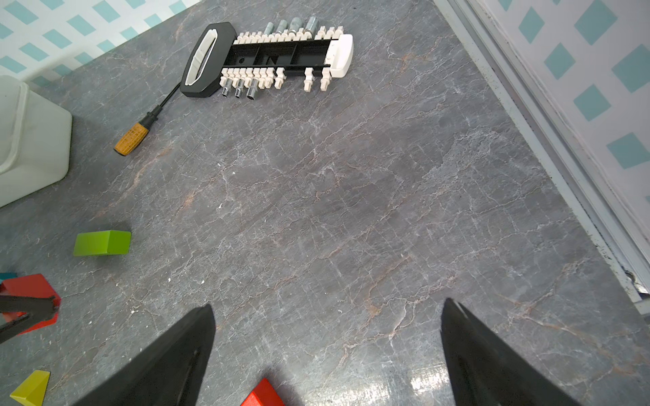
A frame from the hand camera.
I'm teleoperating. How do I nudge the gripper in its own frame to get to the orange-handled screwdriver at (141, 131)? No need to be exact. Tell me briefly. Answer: 12 inches to the left, 0 inches up and 12 inches forward in the hand's frame.
